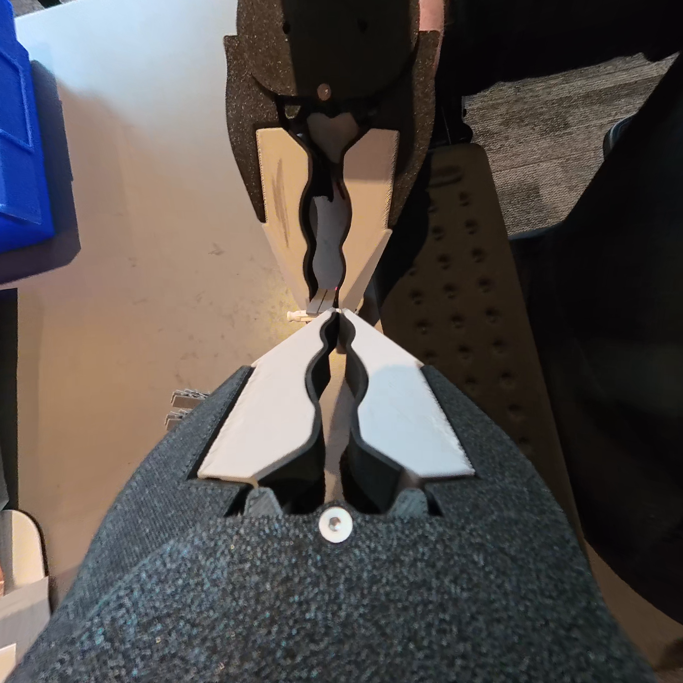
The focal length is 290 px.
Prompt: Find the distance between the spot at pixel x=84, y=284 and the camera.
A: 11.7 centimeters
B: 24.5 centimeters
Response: B

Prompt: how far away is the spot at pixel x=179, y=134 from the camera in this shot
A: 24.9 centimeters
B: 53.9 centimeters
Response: A

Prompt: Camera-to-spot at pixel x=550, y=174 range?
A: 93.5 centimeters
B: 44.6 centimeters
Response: A

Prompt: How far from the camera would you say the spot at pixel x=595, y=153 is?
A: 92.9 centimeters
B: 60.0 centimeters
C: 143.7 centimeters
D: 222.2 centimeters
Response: A

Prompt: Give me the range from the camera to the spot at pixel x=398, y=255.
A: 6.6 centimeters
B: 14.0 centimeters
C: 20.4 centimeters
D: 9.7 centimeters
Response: C

